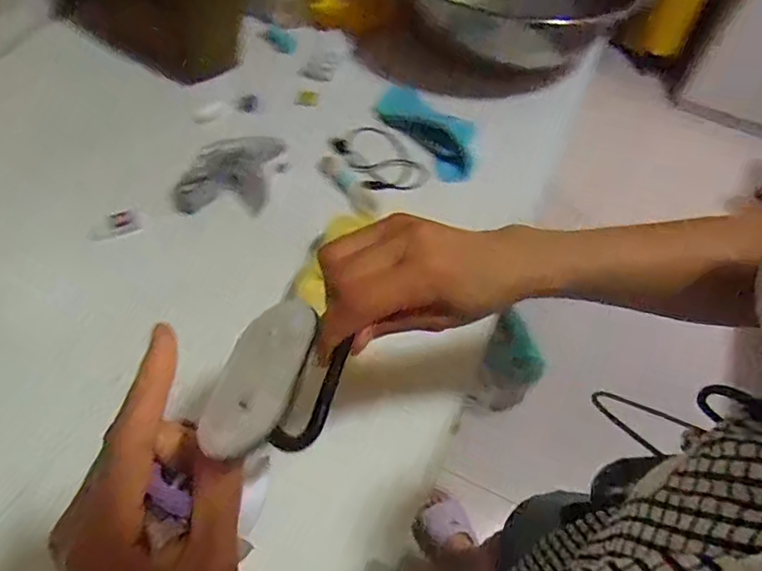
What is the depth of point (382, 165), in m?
0.628
